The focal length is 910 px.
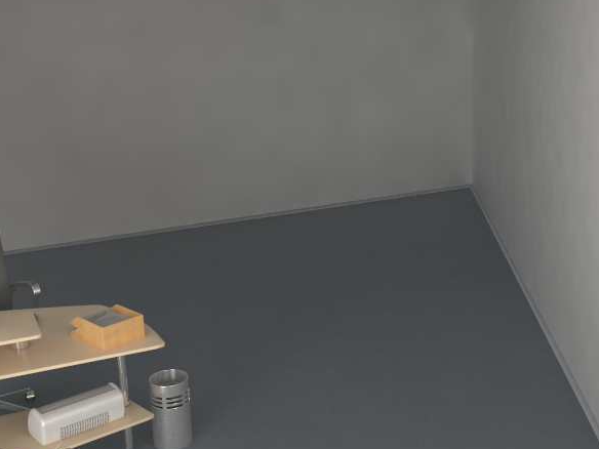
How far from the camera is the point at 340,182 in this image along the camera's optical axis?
9683 mm

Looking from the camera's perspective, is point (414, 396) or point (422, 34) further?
point (422, 34)

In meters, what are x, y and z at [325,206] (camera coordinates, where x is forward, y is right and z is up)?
(9.66, 0.28, 0.19)

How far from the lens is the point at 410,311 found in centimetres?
665

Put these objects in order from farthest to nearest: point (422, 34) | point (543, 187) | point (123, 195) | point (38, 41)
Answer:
point (422, 34) > point (123, 195) > point (38, 41) > point (543, 187)

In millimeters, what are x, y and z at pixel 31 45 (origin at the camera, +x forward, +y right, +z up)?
(8140, -2410, 1610)

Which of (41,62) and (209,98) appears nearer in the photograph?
(41,62)

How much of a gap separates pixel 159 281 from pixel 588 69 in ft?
13.3

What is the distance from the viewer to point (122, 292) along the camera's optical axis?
731 centimetres

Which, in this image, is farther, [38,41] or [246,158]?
[246,158]

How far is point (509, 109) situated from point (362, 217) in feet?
7.27

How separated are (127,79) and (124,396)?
14.8 feet

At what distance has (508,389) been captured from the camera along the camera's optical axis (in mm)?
5372

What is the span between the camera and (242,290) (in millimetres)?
7237

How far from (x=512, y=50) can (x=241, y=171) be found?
3134 mm

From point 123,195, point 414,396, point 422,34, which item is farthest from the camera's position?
point 422,34

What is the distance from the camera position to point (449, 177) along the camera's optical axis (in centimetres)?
1021

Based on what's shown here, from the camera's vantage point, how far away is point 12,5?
8.00 m

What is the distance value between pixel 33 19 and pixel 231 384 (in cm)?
425

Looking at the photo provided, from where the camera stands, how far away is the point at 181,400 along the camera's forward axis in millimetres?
4979

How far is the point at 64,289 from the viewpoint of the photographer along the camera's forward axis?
24.4 ft

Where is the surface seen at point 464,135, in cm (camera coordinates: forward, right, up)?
(1017, 185, 100)

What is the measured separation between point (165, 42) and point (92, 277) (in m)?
2.40
